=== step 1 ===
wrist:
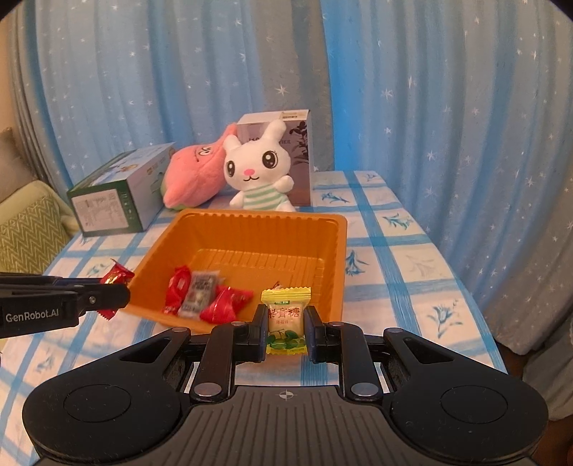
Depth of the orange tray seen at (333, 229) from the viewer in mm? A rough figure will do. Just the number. 373
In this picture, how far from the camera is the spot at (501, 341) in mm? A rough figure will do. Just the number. 906
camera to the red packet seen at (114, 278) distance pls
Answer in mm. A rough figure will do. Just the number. 177
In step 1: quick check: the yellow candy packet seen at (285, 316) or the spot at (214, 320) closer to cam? yellow candy packet seen at (285, 316)
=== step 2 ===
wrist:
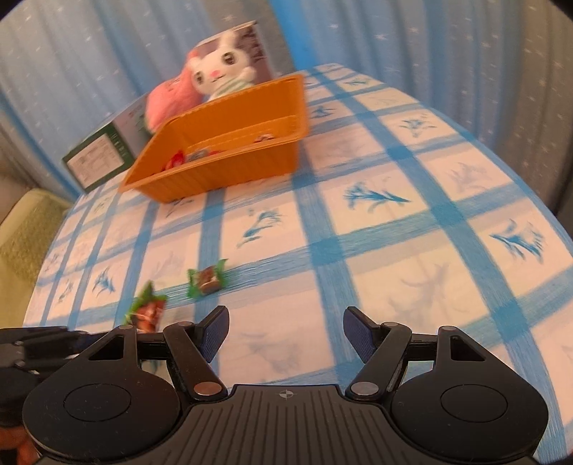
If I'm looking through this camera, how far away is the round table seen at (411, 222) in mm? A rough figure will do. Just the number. 220
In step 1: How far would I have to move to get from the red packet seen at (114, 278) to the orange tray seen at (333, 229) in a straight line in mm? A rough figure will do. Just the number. 283
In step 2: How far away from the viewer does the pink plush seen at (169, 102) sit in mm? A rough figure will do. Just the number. 501
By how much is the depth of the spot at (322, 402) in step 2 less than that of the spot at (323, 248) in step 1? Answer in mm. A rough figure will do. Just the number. 339
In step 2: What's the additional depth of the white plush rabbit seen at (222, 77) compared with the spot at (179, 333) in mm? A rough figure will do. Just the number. 340
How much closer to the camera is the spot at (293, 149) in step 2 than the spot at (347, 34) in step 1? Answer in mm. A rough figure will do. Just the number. 212
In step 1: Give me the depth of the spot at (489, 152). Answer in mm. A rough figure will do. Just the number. 516
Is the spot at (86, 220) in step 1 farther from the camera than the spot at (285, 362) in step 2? yes
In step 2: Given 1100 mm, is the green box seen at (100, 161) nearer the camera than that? yes
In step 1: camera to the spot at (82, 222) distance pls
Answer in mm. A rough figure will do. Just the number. 501
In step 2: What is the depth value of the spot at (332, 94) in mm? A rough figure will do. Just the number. 445
